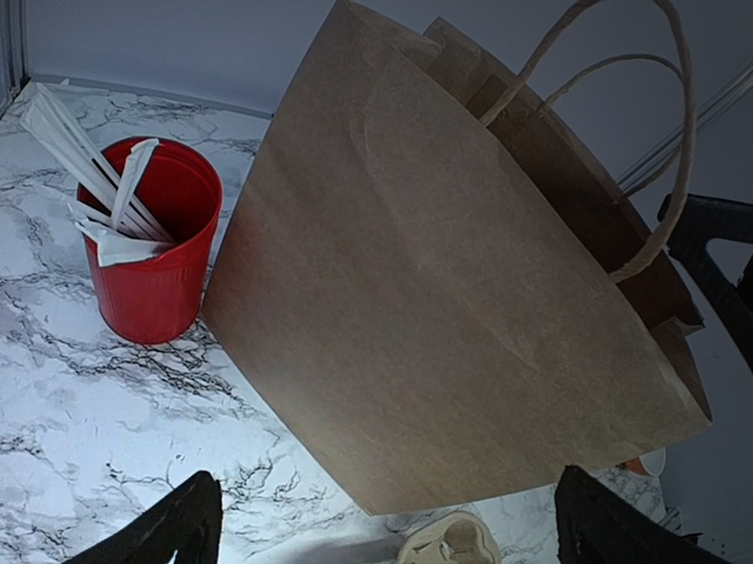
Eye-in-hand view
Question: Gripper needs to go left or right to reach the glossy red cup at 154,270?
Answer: left

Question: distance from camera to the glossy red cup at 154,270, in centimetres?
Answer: 23 centimetres

